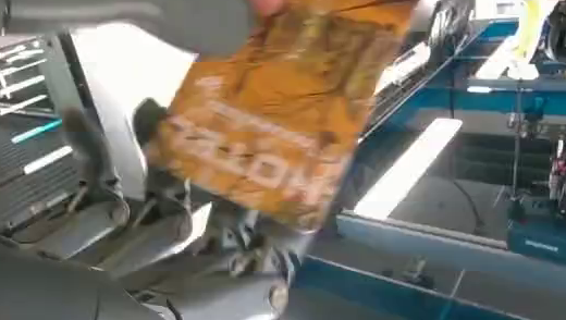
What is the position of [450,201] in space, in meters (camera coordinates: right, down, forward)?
(1.063, 0.271, 3.098)

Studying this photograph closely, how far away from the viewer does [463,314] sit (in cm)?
205.8

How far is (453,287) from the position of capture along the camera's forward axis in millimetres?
2422

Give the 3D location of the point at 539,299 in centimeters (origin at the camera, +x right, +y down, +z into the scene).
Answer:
(115.9, 63.8, 220.4)

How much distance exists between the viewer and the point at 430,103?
13.653 feet

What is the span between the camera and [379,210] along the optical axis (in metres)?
2.755

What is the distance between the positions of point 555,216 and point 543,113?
2.147m

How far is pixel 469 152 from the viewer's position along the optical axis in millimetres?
3417

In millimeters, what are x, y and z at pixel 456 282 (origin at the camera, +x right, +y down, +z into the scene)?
(866, 618, 2417)

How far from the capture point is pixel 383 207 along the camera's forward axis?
278.2 cm

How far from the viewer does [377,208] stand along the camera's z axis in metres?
2.785

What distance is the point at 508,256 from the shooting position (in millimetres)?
2171

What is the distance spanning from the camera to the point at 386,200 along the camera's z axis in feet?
9.291

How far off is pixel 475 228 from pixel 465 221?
80 millimetres

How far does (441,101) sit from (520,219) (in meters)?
2.409
